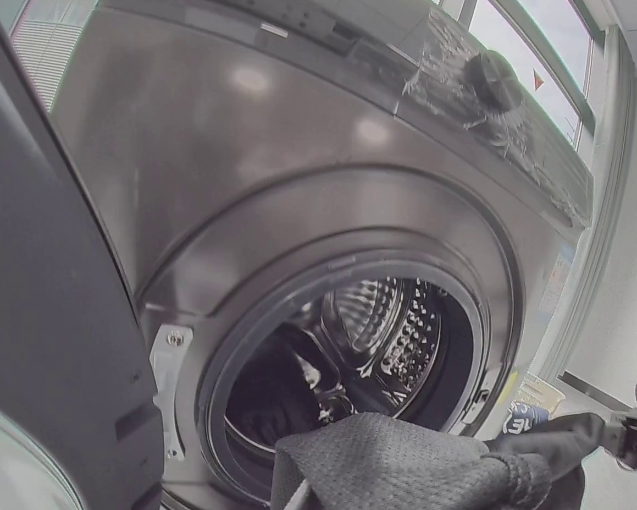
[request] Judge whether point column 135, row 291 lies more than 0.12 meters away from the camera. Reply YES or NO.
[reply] YES
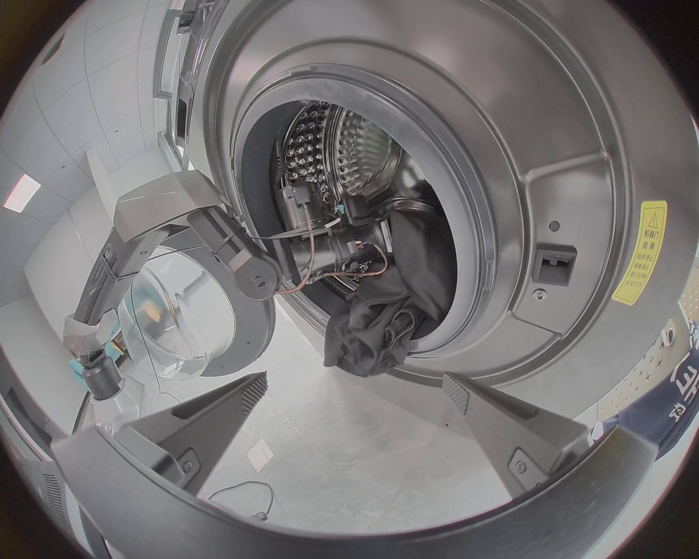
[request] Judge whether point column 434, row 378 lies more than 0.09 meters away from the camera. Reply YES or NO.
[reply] YES
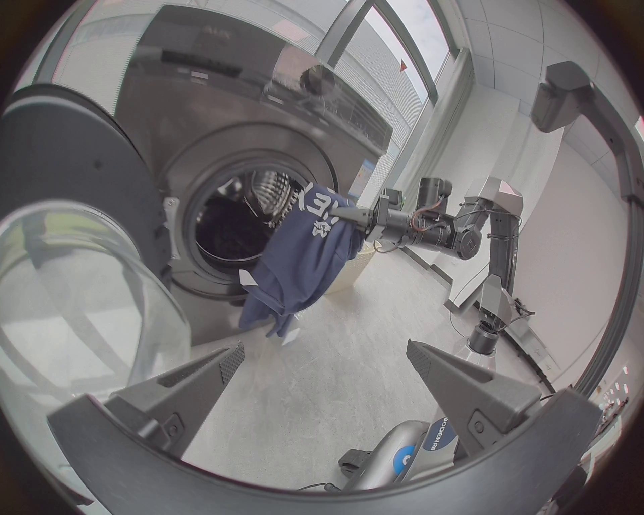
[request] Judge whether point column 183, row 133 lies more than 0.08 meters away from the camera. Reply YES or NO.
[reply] YES
